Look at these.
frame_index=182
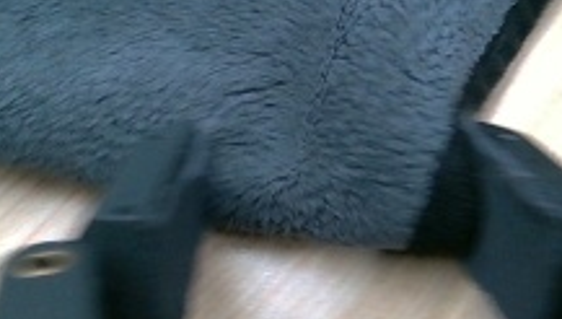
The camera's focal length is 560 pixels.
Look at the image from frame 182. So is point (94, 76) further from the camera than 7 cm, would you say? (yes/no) Yes
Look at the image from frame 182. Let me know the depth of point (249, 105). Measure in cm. About 10.0 cm
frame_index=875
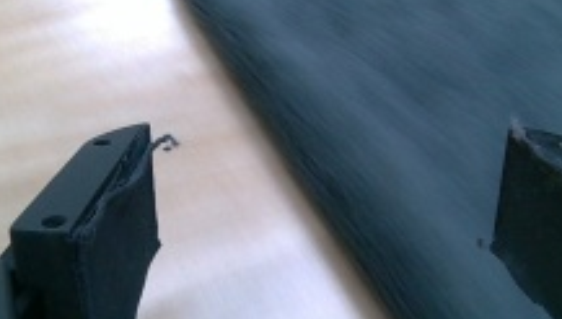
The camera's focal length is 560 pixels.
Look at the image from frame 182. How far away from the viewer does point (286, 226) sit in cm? About 9.4 cm
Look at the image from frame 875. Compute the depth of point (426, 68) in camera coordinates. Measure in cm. About 18.8 cm
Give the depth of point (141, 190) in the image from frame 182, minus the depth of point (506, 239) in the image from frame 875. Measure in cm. -2.8 cm
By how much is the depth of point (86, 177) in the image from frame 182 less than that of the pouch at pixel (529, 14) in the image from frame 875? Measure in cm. 11.1 cm
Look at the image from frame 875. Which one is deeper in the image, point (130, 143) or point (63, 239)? Point (130, 143)
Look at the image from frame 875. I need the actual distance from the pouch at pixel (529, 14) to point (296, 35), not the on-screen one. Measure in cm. About 9.0 cm
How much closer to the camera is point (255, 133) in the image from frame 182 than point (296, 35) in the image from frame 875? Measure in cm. 9.1 cm
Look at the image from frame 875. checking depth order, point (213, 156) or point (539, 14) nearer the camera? Point (213, 156)
